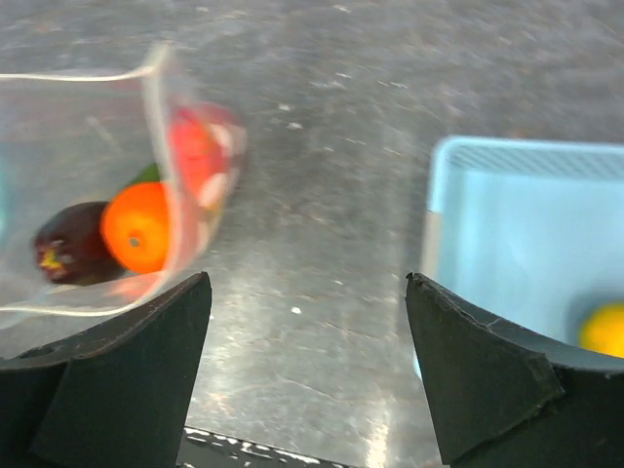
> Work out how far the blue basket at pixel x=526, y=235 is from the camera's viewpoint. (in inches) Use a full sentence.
The blue basket at pixel x=526, y=235 lies at roughly 15.1 in from the camera.
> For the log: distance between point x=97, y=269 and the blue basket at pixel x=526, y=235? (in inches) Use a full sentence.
The estimated distance from the blue basket at pixel x=526, y=235 to point x=97, y=269 is 15.9 in.
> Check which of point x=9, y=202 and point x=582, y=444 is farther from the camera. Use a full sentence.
For point x=9, y=202 versus point x=582, y=444, the deeper object is point x=9, y=202.
